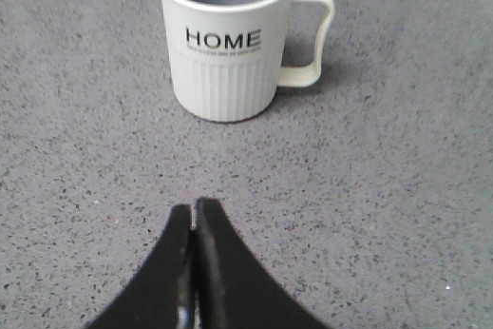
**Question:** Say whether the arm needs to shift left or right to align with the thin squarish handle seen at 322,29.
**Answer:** I'd say right.

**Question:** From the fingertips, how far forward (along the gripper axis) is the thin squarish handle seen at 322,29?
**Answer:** Estimated 19.7cm.

